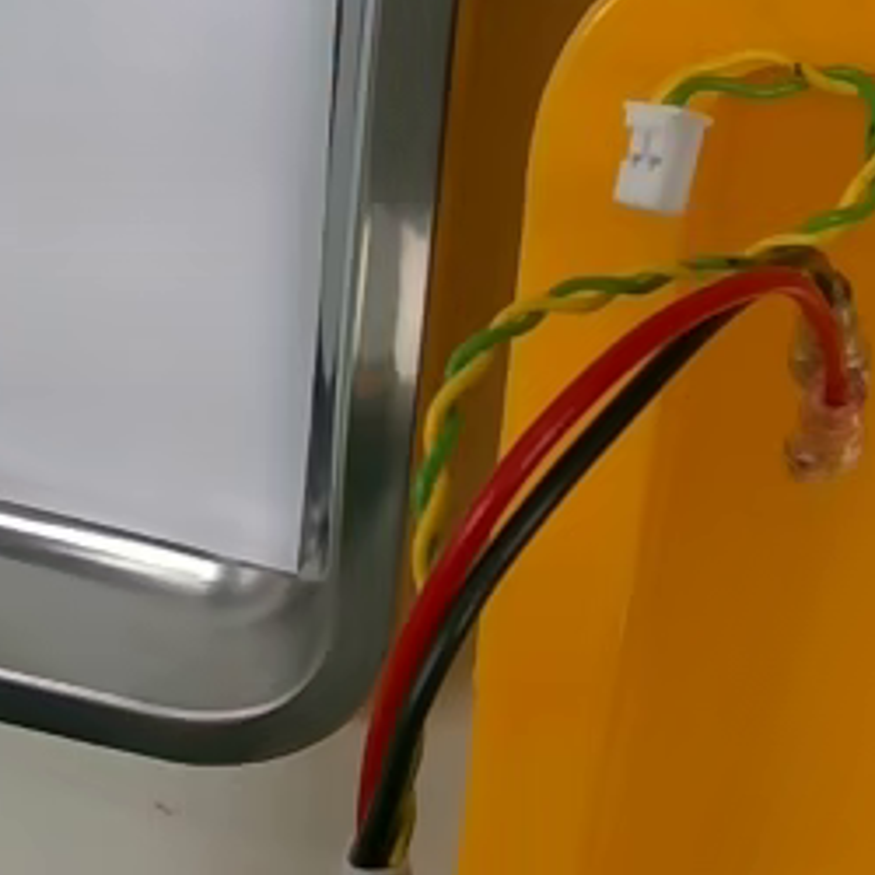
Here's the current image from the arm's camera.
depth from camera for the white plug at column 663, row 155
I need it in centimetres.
It's about 13.3 centimetres away.
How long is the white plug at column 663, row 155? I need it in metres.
I make the white plug at column 663, row 155 about 0.010 metres.
